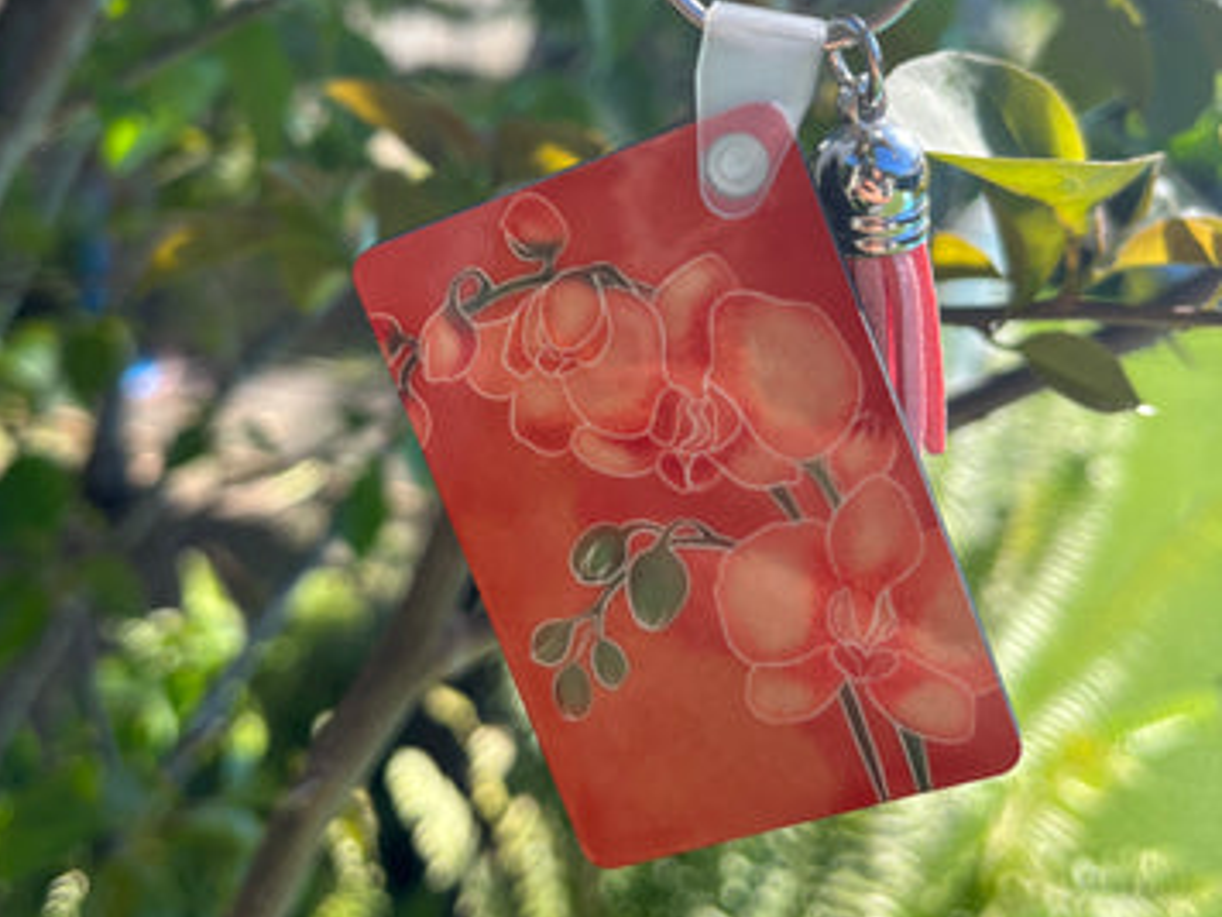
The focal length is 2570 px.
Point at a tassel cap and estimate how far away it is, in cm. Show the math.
Position in the image: (873, 187)
Opposite edges: (856, 121), (894, 252)
Size in pixels = √((894 − 856)² + (252 − 121)²) = 136 px
True size ≈ 1.3 cm
Depth = focal length × true size / size in pixels = 2570 × 1.3 / 136 = 24.6 cm
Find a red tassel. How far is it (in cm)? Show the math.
Position in the image: (907, 334)
Opposite edges: (883, 255), (935, 451)
Size in pixels = √((935 − 883)² + (451 − 255)²) = 203 px
True size ≈ 1.9 cm
Depth = focal length × true size / size in pixels = 2570 × 1.9 / 203 = 24.1 cm
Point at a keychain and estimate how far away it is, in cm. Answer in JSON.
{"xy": [708, 437], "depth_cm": 25.5}
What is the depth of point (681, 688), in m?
0.258
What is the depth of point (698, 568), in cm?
25.6
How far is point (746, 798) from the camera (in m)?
0.257
